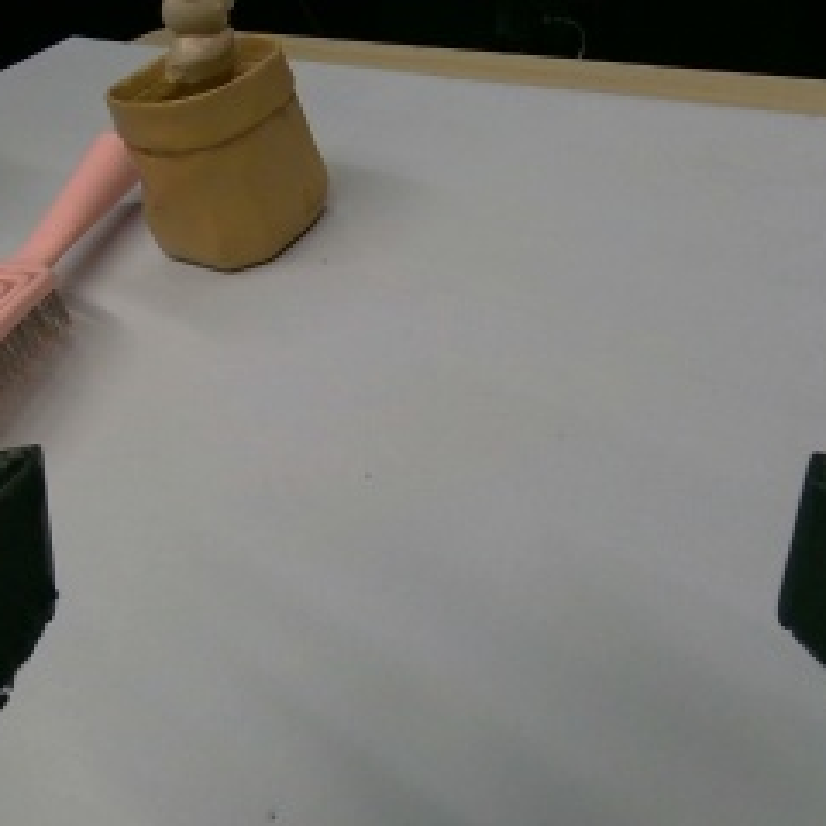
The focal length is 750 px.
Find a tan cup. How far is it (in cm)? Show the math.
Position in the image: (221, 146)
Edges: (201, 92), (258, 262)
Size in the image = √((258 − 201)² + (262 − 92)²) = 179 px
Real size ≈ 7.3 cm
Depth = focal length × real size ÷ size in the image = 750 × 7.3 ÷ 179 = 30.6 cm
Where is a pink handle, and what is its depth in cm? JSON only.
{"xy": [104, 177], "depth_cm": 35.9}
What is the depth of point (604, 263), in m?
0.292
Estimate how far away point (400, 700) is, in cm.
17.9
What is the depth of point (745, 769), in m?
0.155
